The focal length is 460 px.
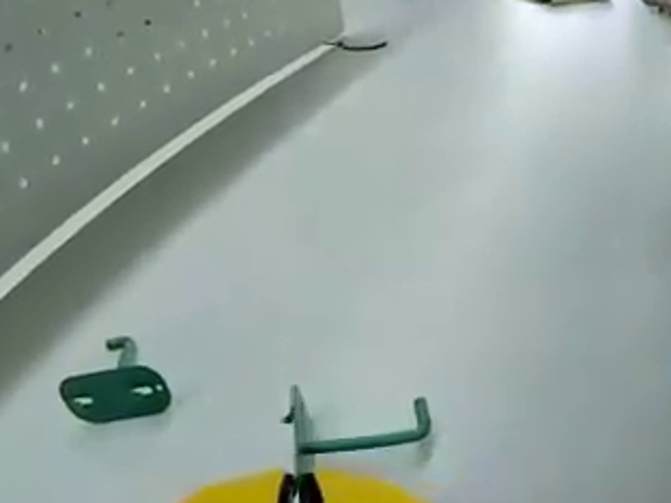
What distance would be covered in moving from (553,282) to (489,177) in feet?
0.283

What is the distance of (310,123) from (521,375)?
0.786 ft

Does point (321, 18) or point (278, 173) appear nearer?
point (278, 173)

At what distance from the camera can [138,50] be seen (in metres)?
0.267

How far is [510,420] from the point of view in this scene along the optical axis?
0.140 meters

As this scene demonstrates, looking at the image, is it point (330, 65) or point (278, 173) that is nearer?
point (278, 173)

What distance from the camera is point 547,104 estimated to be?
1.038ft

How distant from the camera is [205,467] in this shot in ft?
0.453

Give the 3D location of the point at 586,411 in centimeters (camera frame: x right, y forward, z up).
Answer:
(9.0, 13.6, -5.5)

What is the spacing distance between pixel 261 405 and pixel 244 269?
0.248 ft

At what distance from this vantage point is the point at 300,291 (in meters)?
0.198

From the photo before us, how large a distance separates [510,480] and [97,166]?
285 millimetres

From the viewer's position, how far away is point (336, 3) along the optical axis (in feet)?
1.528

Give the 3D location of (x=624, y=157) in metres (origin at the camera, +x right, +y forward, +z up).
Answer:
(0.192, 0.251, 0.061)

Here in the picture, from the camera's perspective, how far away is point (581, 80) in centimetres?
35.1

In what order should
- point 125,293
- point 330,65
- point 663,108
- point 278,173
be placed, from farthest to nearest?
1. point 330,65
2. point 663,108
3. point 278,173
4. point 125,293

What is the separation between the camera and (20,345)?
0.188 metres

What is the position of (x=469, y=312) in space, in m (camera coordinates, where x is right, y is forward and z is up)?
(0.055, 0.178, -0.025)

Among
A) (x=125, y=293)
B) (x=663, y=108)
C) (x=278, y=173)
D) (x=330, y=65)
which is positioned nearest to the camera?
(x=125, y=293)

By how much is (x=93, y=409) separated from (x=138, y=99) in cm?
21.6

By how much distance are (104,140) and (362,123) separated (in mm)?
179

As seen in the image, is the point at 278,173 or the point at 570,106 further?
the point at 570,106

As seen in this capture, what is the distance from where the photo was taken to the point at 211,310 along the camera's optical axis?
0.640 ft
